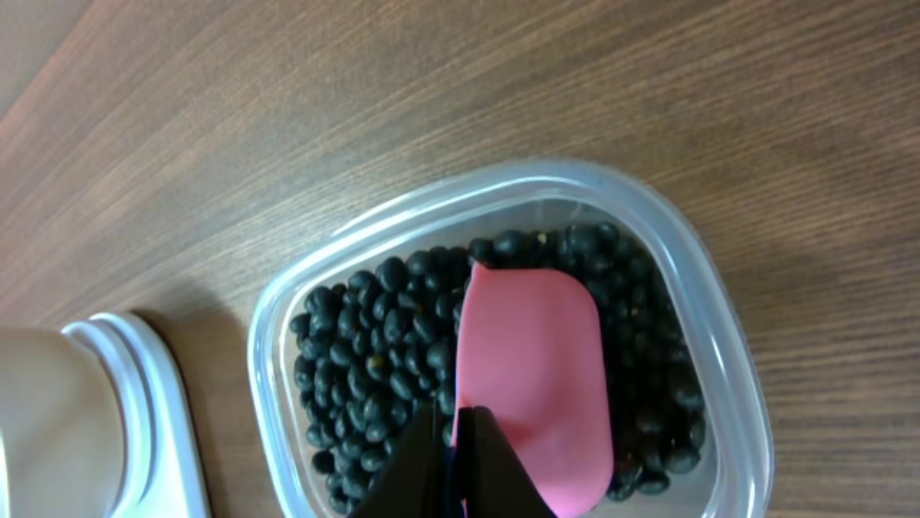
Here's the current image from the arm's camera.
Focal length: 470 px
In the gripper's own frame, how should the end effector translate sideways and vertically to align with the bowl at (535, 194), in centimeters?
2.1 cm right, 3.5 cm up.
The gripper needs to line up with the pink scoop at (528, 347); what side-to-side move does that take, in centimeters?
1.9 cm right.
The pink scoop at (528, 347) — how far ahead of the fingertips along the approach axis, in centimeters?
2.8 cm.
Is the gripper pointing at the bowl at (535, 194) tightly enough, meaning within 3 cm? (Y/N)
N.
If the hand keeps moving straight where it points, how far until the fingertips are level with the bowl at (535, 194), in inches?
1.9 in.
